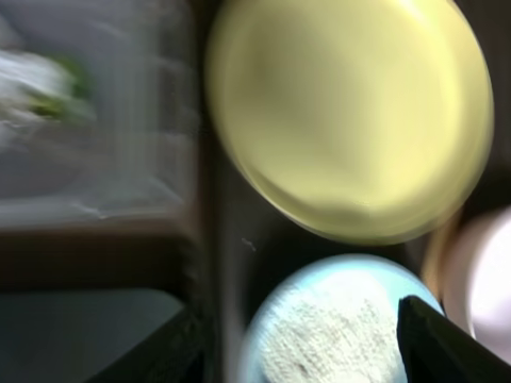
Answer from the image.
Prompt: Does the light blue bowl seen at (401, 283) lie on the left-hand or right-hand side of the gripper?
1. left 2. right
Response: 2. right

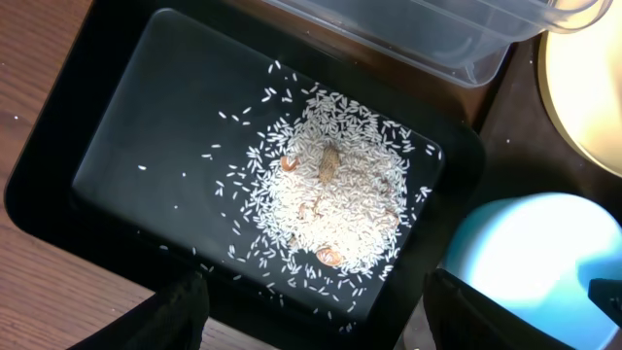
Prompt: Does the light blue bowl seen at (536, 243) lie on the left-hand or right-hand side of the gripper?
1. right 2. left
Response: 1. right

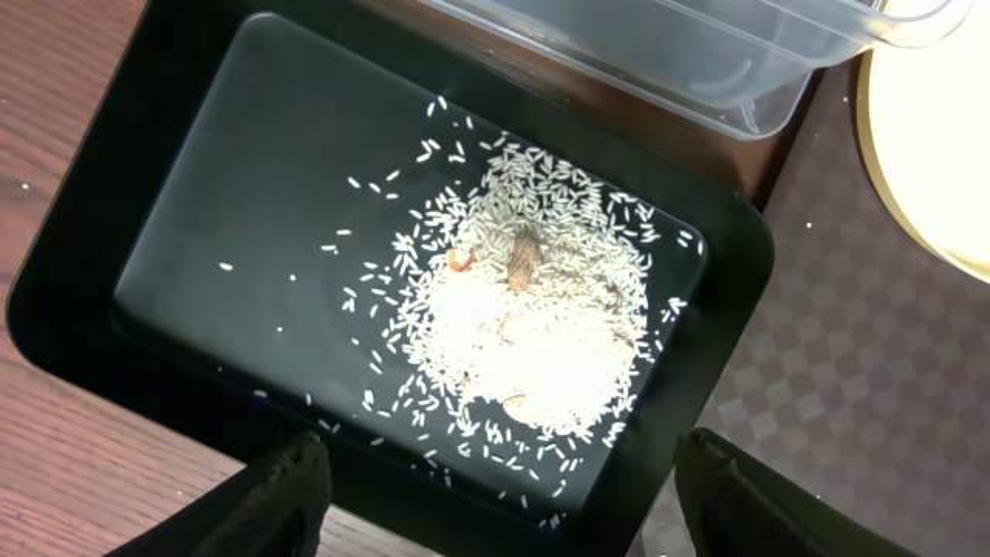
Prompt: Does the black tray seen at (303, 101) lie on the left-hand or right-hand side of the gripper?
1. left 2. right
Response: 1. left

